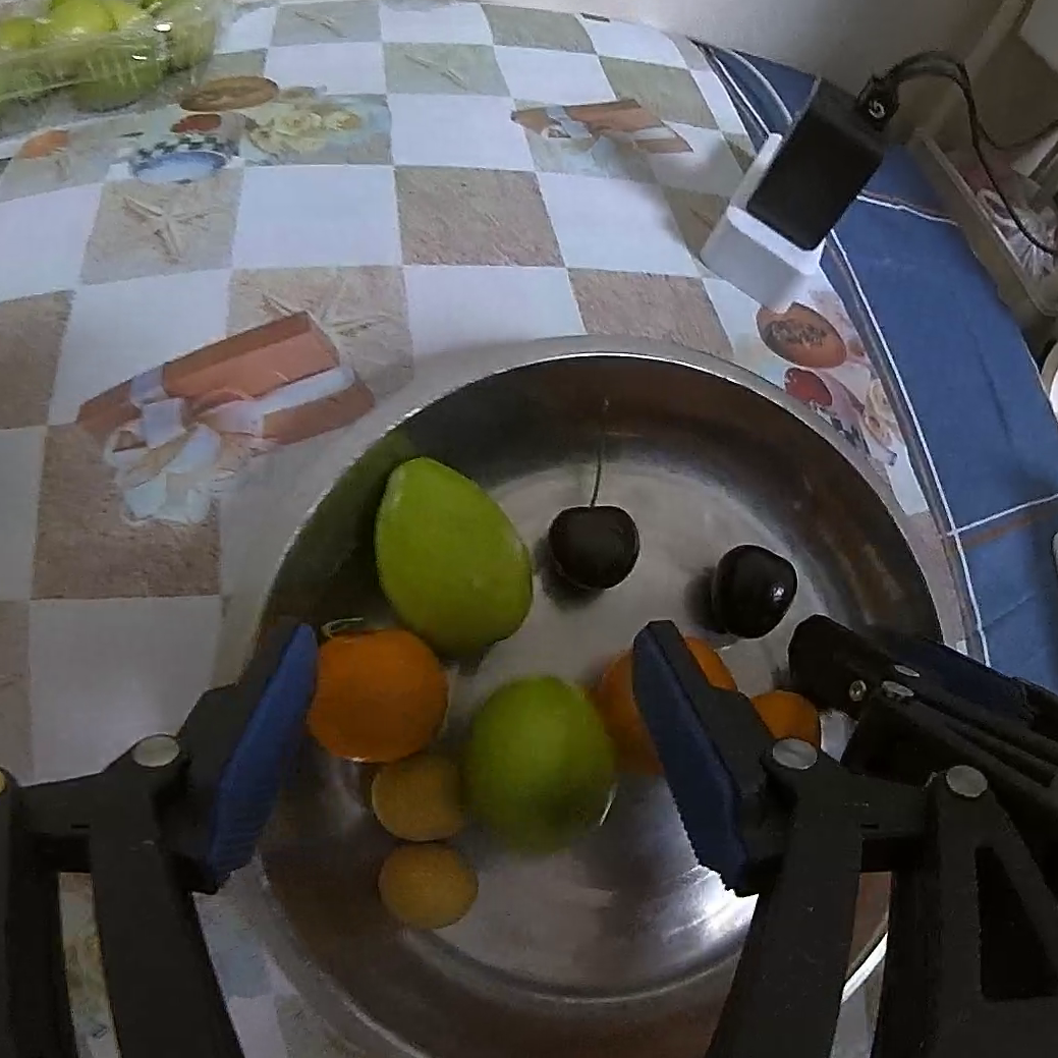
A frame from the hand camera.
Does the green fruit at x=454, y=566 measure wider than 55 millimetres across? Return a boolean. False
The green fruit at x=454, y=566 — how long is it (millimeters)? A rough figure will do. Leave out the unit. 52
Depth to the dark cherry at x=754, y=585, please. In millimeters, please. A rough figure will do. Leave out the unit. 177
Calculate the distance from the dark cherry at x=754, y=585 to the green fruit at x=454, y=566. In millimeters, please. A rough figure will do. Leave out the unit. 95
